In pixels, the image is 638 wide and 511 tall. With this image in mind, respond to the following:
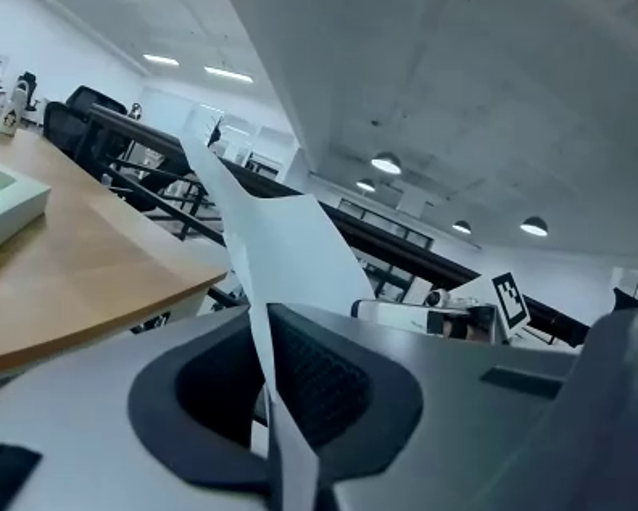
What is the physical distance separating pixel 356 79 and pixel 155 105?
5.281 m

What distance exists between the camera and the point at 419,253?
0.697 meters

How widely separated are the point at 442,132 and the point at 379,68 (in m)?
2.117

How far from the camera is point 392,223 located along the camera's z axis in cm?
740.7

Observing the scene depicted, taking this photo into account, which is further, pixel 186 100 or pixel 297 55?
pixel 186 100

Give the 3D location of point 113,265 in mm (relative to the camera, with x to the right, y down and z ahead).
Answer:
(-356, 39, 344)

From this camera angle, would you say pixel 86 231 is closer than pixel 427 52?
Yes

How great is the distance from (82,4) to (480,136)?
9.150 m

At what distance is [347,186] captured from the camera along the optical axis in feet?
22.742

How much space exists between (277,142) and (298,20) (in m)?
3.981

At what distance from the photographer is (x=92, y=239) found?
354 mm

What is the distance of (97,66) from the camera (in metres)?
3.036

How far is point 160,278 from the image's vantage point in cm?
41.1

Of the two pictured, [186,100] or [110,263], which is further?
[186,100]

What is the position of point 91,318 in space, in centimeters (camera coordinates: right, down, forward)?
(-27.3, 10.0, 23.0)

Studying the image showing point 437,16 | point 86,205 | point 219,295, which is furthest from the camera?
point 437,16

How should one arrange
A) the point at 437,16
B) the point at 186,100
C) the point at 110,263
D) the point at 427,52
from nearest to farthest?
the point at 110,263 < the point at 437,16 < the point at 427,52 < the point at 186,100

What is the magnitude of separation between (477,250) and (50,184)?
390.98 inches

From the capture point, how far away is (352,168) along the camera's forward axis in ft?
21.696

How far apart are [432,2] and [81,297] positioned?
12.360 ft

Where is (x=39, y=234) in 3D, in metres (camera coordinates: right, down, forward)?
(-0.457, 0.001, 0.246)

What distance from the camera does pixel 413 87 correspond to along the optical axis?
3.548 m

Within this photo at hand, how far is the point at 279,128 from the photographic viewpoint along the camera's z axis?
547.2cm
